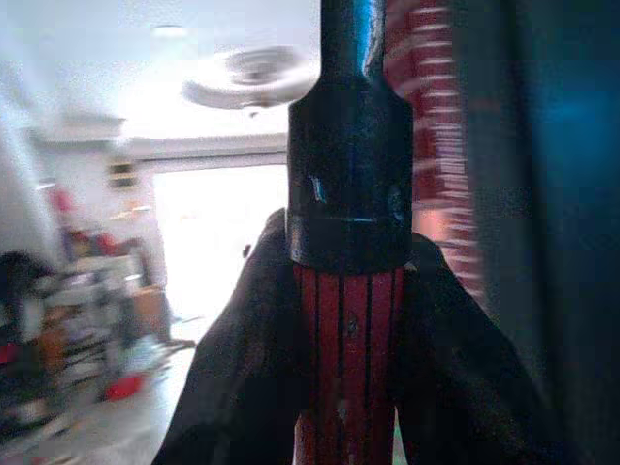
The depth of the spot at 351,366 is sixty-eight millimetres.
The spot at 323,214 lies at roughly sixty-four millimetres from the camera.
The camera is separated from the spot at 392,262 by sixty-five millimetres.
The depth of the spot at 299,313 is sixty-seven millimetres.
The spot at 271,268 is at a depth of sixty-nine millimetres.
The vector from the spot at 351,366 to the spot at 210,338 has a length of twenty-four millimetres.
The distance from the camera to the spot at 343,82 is sixty millimetres.
